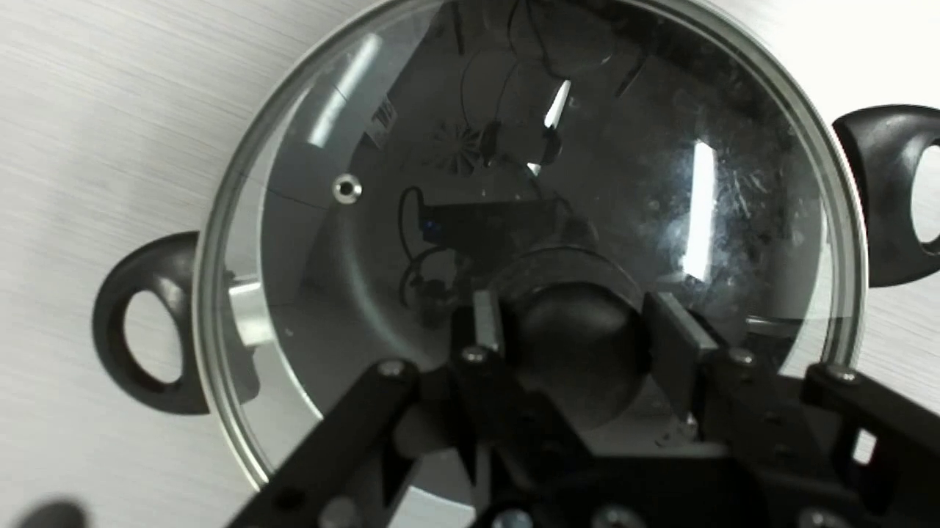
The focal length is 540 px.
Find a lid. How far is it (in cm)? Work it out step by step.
Pixel: (517, 147)
Edges: (199, 269), (831, 140)
Span in pixels = √((831 − 199)² + (269 − 140)²) = 645 px
Physical span ≈ 24.6 cm
Depth = focal length × physical span ÷ span in pixels = 540 × 24.6 ÷ 645 = 20.6 cm
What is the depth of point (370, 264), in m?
0.22
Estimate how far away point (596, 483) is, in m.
0.08
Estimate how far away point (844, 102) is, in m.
0.33
